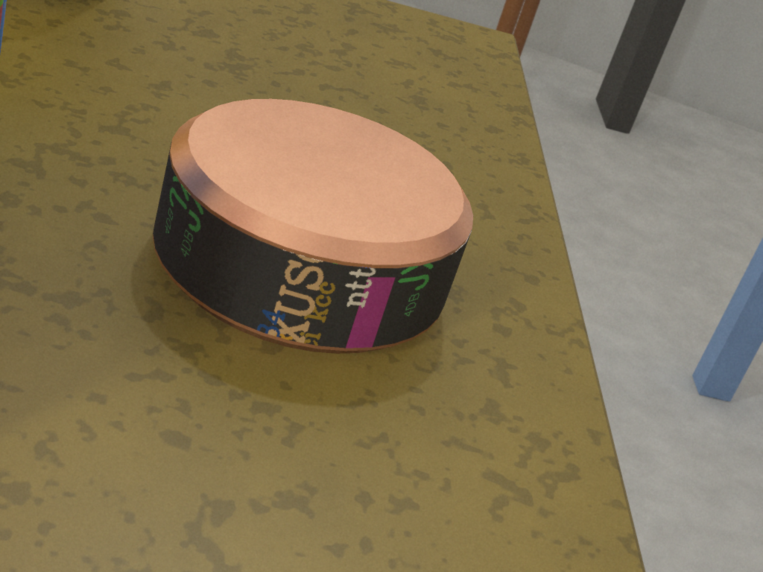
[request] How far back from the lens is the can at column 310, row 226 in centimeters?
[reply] 29.9 cm
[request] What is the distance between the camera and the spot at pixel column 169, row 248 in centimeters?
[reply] 31.8 cm
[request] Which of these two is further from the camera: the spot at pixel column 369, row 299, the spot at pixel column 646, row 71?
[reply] The spot at pixel column 646, row 71
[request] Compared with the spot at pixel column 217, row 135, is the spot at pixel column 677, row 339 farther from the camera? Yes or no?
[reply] Yes
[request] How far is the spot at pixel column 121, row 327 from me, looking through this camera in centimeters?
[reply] 30.3 cm
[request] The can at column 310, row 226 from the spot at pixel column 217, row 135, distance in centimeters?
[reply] 4.6 cm
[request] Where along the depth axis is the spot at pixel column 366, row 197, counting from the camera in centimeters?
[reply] 32.0 cm
